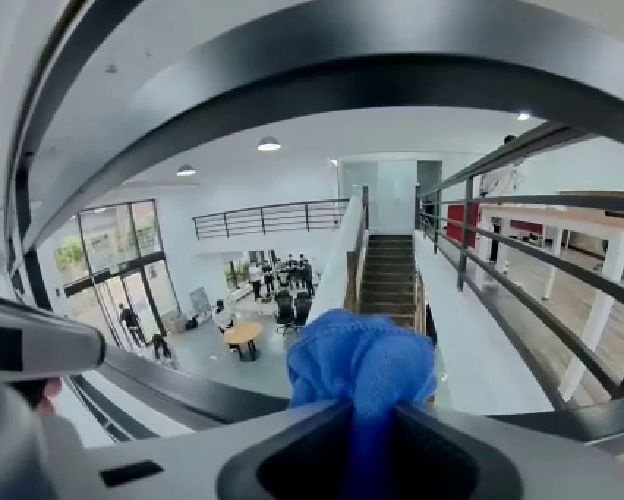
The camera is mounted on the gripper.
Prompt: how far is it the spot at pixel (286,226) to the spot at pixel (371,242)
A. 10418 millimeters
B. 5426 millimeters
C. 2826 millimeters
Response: C.

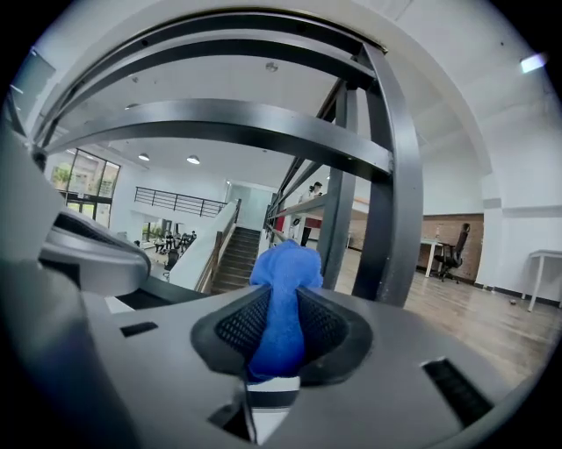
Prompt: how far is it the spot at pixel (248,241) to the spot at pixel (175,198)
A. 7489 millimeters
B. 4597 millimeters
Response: B.

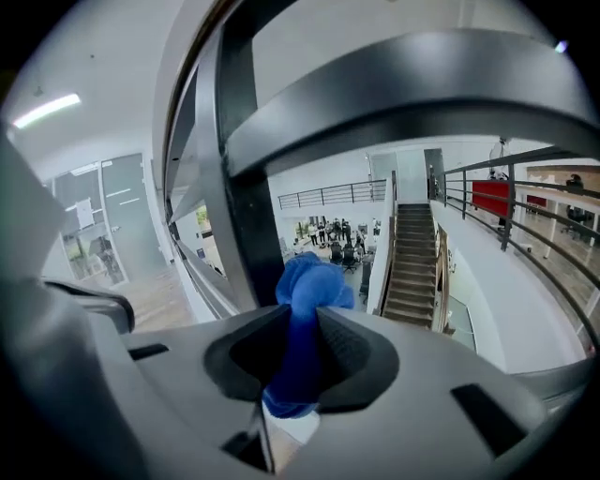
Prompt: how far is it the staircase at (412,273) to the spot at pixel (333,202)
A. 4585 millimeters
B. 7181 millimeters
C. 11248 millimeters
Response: A.

